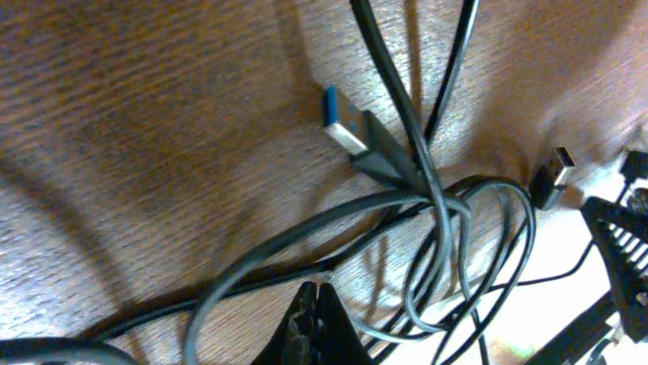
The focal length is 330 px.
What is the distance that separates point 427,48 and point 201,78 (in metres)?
0.06

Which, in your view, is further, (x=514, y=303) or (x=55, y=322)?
(x=514, y=303)

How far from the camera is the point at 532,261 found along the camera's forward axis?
21.6cm

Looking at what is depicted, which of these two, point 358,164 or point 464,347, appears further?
point 464,347

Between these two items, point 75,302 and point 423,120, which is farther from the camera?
point 423,120

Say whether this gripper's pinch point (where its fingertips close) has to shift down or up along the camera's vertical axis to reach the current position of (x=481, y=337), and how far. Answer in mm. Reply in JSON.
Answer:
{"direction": "down", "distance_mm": 78}

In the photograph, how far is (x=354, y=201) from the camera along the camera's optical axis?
0.10m

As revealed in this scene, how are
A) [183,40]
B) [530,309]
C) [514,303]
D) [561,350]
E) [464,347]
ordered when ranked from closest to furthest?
[183,40] → [464,347] → [514,303] → [530,309] → [561,350]

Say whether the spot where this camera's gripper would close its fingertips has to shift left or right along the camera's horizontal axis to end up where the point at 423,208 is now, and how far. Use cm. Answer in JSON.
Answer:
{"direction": "right", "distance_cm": 3.6}

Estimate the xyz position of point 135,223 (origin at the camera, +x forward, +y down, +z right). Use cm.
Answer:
(7.2, 0.9, -4.2)

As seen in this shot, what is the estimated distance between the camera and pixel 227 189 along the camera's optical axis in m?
0.08

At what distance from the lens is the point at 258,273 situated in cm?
9.8

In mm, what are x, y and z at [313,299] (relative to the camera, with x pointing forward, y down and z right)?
(81, 29, -3)

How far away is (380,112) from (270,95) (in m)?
0.03

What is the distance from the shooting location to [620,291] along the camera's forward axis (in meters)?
0.18

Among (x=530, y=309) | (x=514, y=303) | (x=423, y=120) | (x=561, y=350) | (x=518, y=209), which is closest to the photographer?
(x=423, y=120)

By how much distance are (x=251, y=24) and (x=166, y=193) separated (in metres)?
0.04

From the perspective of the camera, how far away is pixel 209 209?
80 mm

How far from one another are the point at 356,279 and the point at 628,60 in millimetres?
159

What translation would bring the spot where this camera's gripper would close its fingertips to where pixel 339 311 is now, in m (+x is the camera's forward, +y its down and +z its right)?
(-0.021, -0.005, 0.004)

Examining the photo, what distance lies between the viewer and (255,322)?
10.9cm

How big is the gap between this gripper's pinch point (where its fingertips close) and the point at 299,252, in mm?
16

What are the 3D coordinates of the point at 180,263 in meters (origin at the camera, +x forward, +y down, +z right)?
(0.083, 0.020, -0.037)

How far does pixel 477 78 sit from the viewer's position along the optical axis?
0.343 feet

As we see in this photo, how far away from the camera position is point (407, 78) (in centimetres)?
9.0

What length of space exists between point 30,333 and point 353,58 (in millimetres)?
96

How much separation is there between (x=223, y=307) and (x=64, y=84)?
0.07 m
